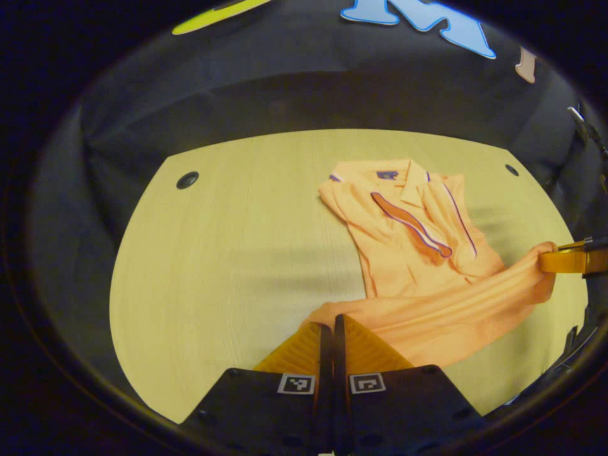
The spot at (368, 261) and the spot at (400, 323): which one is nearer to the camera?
The spot at (400, 323).
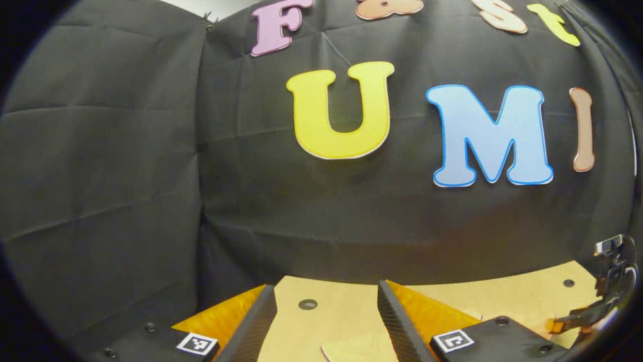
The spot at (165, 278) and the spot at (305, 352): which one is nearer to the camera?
The spot at (305, 352).
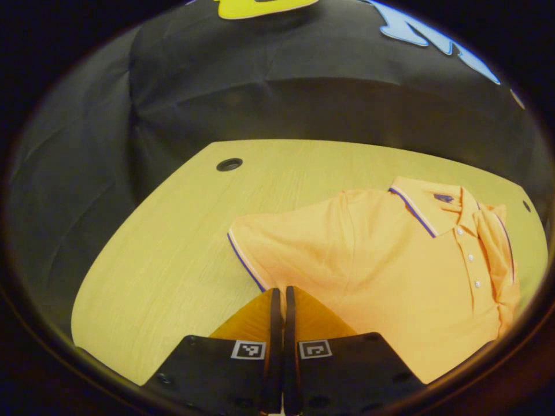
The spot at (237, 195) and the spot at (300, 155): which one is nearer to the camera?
The spot at (237, 195).
